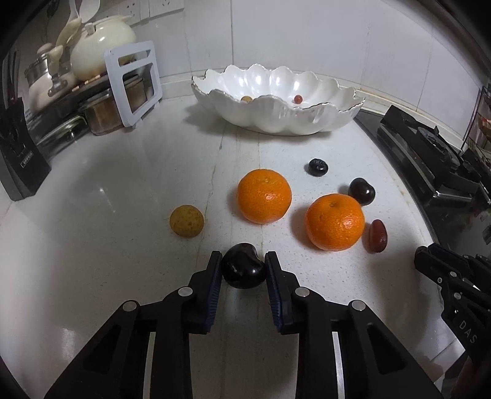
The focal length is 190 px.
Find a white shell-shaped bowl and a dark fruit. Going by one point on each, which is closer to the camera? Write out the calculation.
White shell-shaped bowl: pixel (328, 107), depth ≈ 16.6 cm
Dark fruit: pixel (242, 269), depth ≈ 10.2 cm
Compare the depths: 10.2 < 16.6
Answer: dark fruit
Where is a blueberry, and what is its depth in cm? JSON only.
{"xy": [318, 168], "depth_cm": 18.9}
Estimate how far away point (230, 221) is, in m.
0.160
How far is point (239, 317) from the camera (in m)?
0.110
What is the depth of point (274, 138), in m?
0.246
